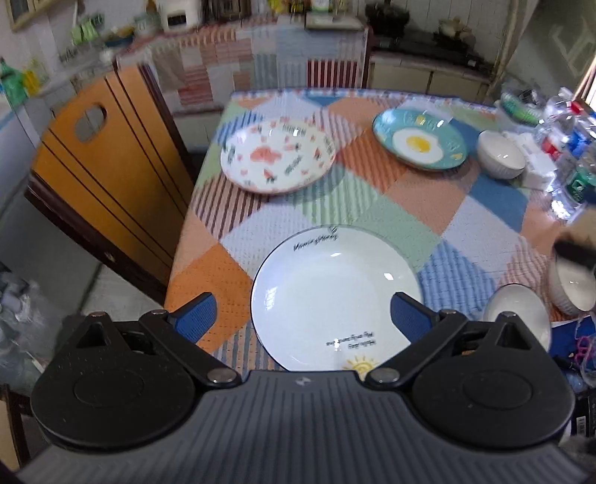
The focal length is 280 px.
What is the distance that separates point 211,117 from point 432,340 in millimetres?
1613

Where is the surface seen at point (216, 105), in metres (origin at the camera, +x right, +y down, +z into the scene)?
(-0.467, -0.688, 1.370)

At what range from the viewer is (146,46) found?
1.078 metres

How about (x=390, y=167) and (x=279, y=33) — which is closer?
(x=390, y=167)

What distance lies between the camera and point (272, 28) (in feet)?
3.386

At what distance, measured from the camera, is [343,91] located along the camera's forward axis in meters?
0.640

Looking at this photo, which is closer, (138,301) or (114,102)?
(114,102)

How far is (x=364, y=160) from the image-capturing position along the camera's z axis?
1.589 ft

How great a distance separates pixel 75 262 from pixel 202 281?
1.411 meters

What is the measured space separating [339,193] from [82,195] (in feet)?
1.463

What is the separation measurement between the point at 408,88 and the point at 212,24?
44.68 inches

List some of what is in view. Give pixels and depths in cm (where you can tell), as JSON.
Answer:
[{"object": "white plate", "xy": [332, 294], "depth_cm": 33.6}, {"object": "small white bowl", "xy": [501, 159]}, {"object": "egg plate", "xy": [419, 139], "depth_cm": 51.1}, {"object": "patchwork tablecloth", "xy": [373, 208], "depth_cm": 42.1}, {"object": "pink-patterned plate", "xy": [278, 161], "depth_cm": 47.6}]

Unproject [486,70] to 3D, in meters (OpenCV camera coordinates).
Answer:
(1.035, -0.893, 1.101)

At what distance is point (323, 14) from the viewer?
1155 mm

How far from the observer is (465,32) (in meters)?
1.053

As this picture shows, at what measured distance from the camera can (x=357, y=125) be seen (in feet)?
1.798

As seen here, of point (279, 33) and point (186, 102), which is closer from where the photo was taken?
point (279, 33)

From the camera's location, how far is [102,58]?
42.31 inches
